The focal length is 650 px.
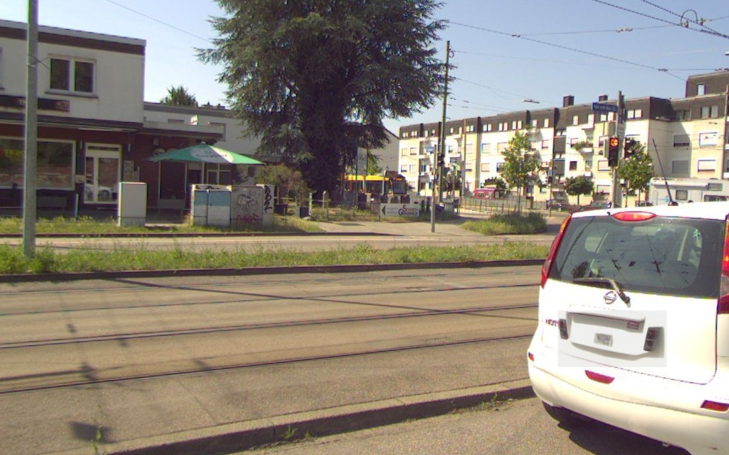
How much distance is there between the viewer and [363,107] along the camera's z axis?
35931 mm

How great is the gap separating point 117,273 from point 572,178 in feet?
233

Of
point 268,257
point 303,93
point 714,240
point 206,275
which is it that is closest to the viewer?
point 714,240

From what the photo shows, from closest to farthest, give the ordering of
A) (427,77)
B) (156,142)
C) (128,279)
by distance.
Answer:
(128,279) → (156,142) → (427,77)

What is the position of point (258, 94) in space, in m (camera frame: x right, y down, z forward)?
(-5.96, -7.21, 36.48)

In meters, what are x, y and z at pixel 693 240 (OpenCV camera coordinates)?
(1.77, 0.06, 3.48)

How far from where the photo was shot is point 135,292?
8.64 m

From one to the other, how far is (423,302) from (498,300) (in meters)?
1.24

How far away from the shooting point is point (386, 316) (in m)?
7.54

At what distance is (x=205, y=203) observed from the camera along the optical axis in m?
22.4

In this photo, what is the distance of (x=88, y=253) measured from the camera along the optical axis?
10.5 m

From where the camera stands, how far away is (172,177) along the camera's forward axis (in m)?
30.7

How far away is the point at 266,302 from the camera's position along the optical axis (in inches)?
327

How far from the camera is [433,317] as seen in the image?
7.75 metres

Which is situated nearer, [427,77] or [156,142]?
[156,142]

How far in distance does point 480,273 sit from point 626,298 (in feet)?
27.0

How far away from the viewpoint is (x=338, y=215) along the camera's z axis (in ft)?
93.2

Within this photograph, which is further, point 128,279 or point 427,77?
point 427,77

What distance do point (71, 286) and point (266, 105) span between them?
98.4ft

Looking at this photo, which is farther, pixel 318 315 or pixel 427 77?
pixel 427 77

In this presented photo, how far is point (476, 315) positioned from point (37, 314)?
16.3 feet

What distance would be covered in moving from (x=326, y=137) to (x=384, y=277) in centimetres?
2771

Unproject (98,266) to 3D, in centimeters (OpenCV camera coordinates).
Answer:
(-405, 57, 998)
